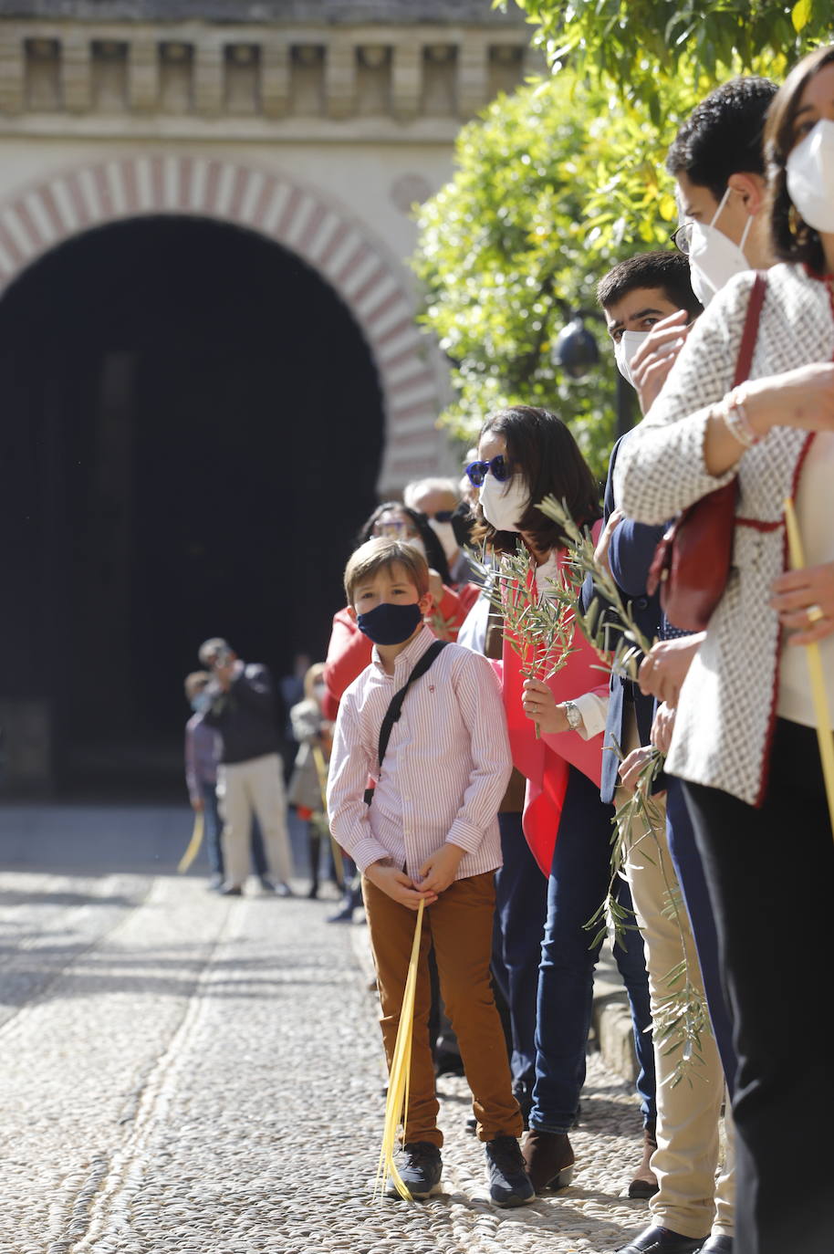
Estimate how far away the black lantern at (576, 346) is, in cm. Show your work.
Edges: (555, 365), (590, 330)
True span: about 26.3 cm
Span in pixels = sqrt((590 - 555)^2 + (365 - 330)^2) = 49 px
Focal length: about 3660 px
Distance from the camera = focal length * true span / span in pixels = 3660 * 26.3 / 49 = 1964.4 cm
